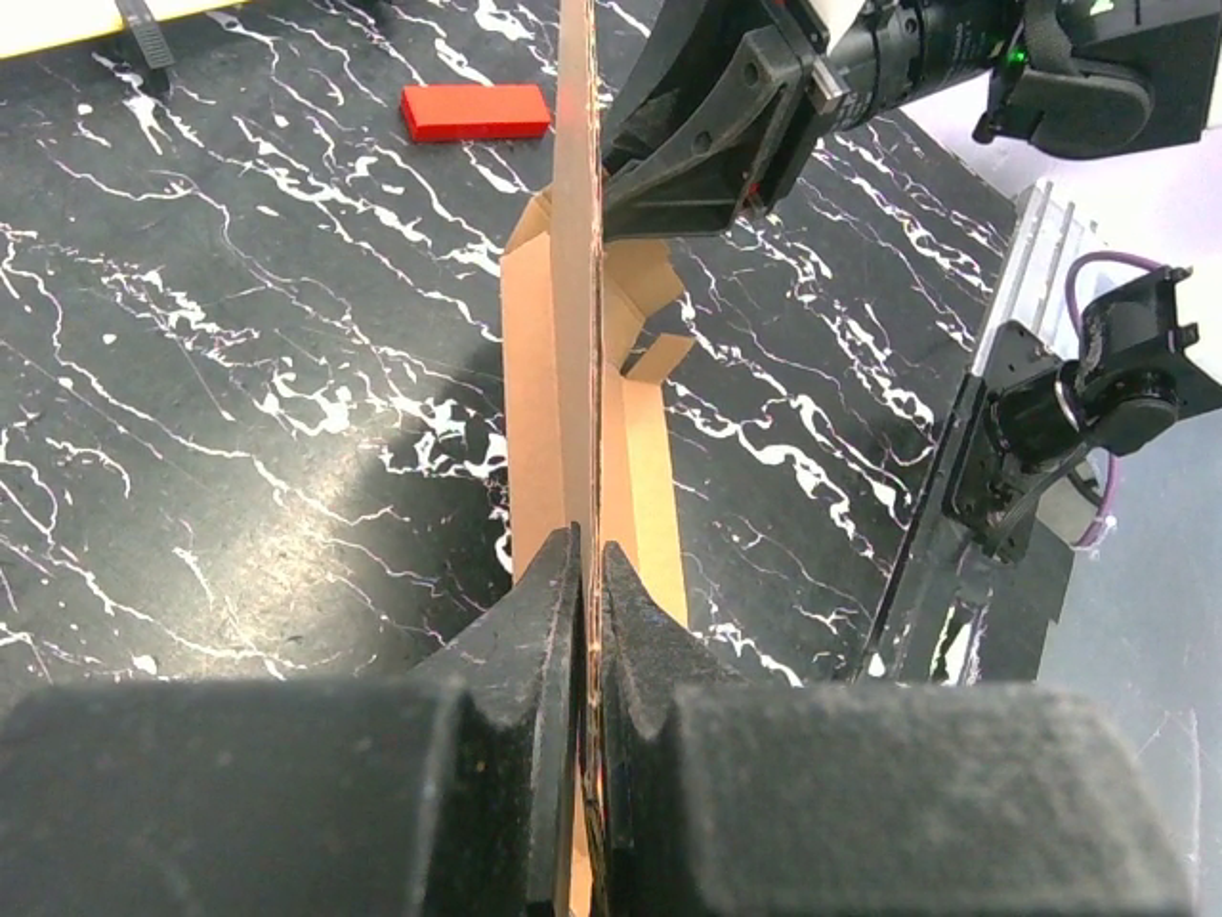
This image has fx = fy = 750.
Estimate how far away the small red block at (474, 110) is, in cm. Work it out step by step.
True size ~ 3.3 cm
Endpoints: (474, 84), (476, 138)
Size in pixels = sqrt((476 - 474)**2 + (138 - 84)**2) = 54 px
Depth = focal length * true size / size in pixels = 750 * 3.3 / 54 = 45.8 cm
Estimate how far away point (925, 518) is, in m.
0.496
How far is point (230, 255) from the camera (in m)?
0.368
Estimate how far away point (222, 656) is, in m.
0.311
